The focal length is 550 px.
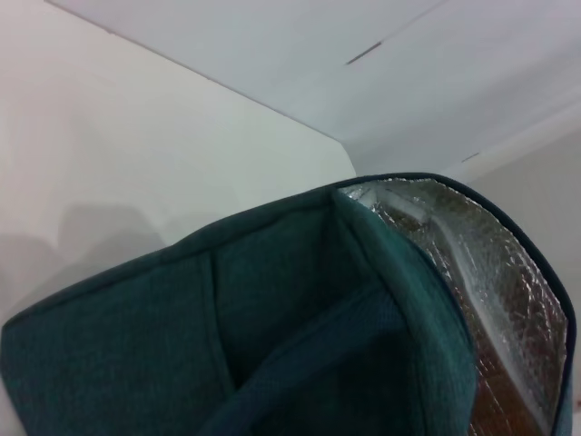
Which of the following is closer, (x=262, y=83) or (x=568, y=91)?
(x=262, y=83)

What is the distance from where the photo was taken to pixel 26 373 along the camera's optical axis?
227mm

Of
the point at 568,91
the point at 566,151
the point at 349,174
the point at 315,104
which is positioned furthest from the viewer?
the point at 566,151

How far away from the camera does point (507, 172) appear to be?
1344 millimetres

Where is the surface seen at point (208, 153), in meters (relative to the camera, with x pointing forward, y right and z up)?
(0.460, -0.064, 0.057)

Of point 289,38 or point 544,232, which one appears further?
point 544,232

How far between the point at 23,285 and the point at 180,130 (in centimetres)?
21.6

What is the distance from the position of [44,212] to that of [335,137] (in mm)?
571

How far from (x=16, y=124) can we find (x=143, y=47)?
182mm

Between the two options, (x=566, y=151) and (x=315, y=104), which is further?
(x=566, y=151)

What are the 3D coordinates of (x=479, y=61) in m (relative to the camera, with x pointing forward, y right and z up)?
(0.707, 0.247, 0.202)

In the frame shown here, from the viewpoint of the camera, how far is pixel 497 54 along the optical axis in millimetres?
703

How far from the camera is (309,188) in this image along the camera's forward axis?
2.097 ft

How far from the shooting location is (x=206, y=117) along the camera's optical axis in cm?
48.7

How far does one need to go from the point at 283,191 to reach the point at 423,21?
0.221 meters

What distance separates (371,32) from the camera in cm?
54.6

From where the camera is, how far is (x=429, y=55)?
2.111 feet

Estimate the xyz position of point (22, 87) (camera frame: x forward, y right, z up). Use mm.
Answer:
(305, -143, 73)

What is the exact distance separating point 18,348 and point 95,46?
0.235 metres

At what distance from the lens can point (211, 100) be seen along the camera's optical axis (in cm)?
51.4

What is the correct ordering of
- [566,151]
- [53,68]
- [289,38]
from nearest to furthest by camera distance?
[53,68], [289,38], [566,151]

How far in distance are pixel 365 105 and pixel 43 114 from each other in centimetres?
48.6

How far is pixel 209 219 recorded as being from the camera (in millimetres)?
411
